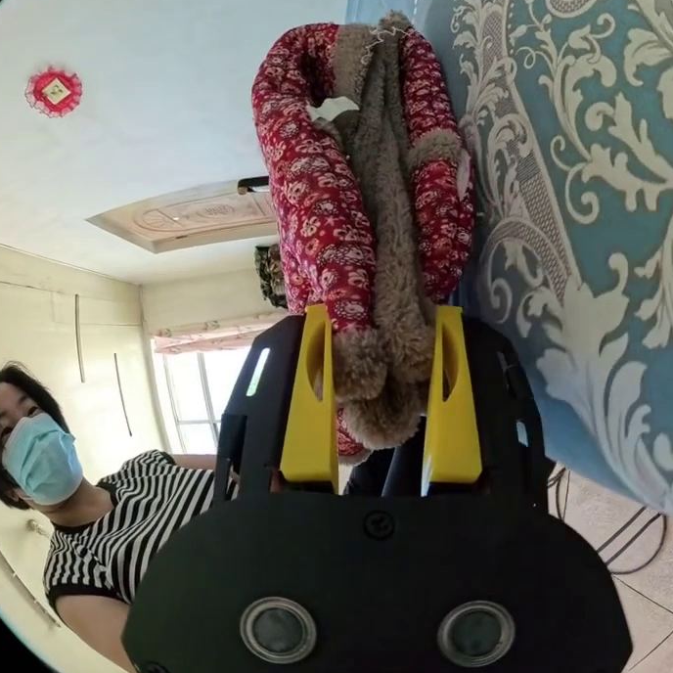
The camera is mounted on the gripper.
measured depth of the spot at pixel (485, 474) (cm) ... 5.8
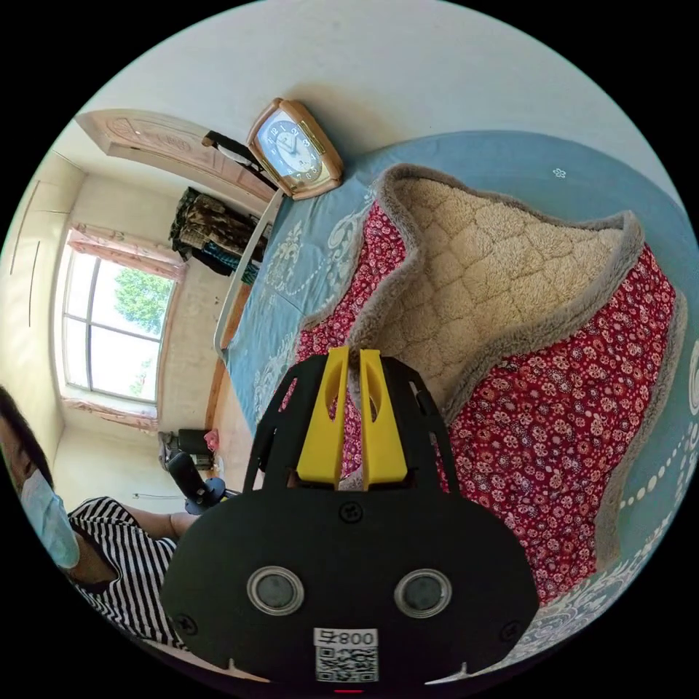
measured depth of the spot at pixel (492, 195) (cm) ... 15.2
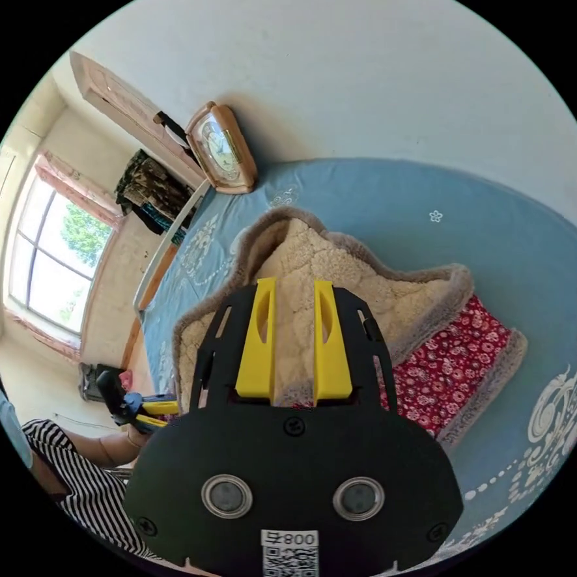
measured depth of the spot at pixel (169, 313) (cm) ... 57.3
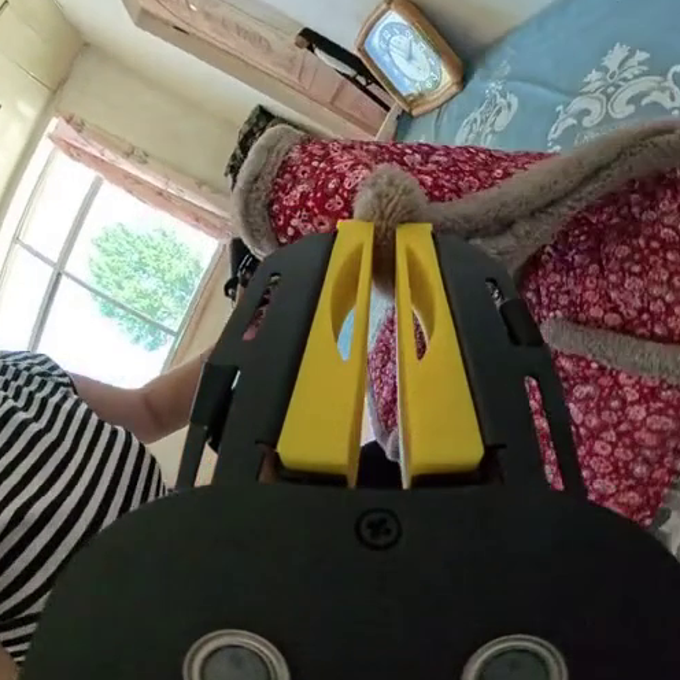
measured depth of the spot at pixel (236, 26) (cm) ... 124.4
